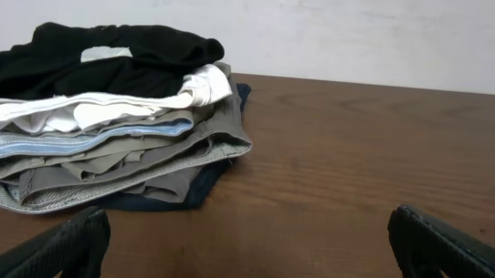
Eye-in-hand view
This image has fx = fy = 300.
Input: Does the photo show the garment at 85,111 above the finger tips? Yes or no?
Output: Yes.
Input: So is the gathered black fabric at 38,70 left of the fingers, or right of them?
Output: I'm going with left.
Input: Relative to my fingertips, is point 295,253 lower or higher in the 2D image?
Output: Point 295,253 is lower in the 2D image.
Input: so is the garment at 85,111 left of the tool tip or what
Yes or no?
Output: Yes.
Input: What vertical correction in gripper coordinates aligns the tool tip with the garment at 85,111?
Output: Move 2.9cm down.
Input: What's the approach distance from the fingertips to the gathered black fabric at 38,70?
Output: The gathered black fabric at 38,70: 17.5cm.
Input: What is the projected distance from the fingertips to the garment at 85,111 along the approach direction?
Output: 14.4cm along the approach axis.
